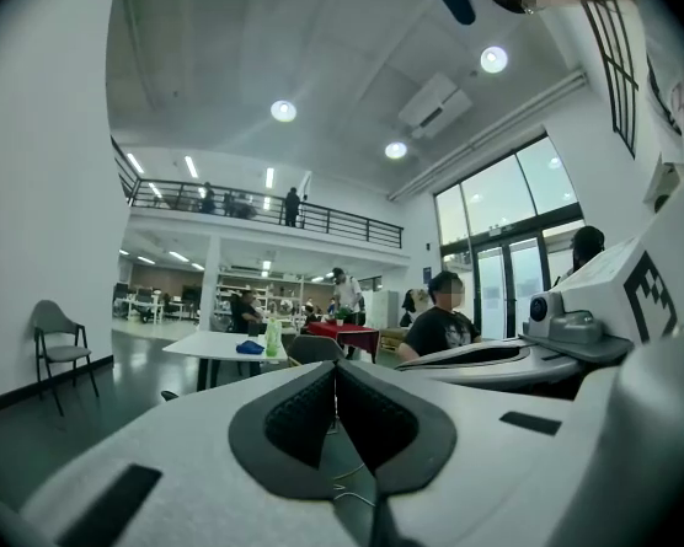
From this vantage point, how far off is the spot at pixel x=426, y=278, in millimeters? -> 5114 mm
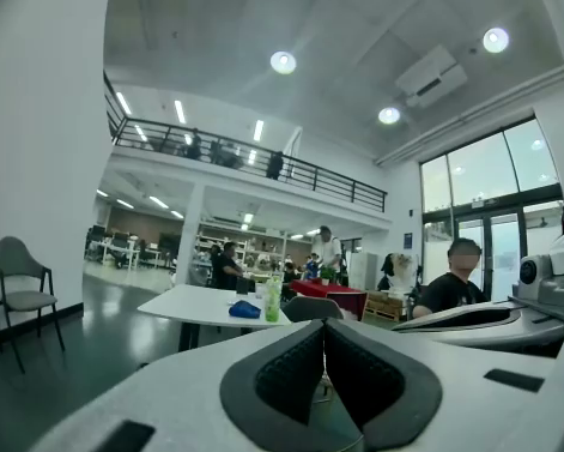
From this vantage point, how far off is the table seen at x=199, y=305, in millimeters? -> 908 mm
